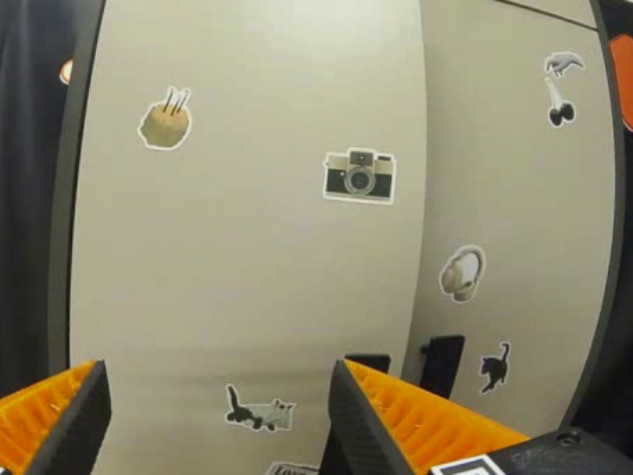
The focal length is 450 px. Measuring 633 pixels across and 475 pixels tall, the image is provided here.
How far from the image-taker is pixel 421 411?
0.117m

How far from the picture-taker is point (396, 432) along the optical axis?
0.358 feet

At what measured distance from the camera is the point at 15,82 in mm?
529

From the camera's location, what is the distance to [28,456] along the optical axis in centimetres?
7.9
